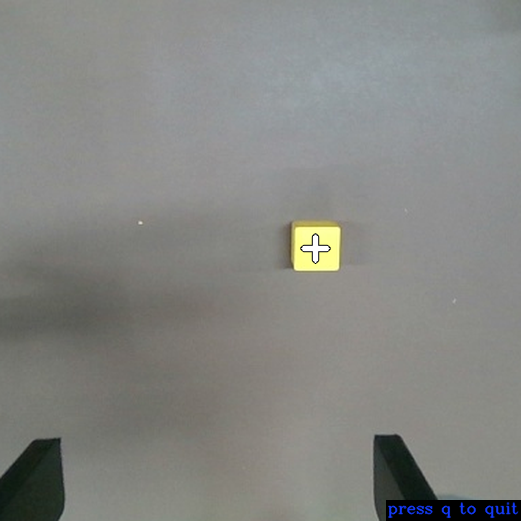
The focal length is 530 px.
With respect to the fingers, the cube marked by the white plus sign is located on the right.
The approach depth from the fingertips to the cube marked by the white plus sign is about 42.3 centimeters.
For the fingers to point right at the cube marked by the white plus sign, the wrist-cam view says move up.
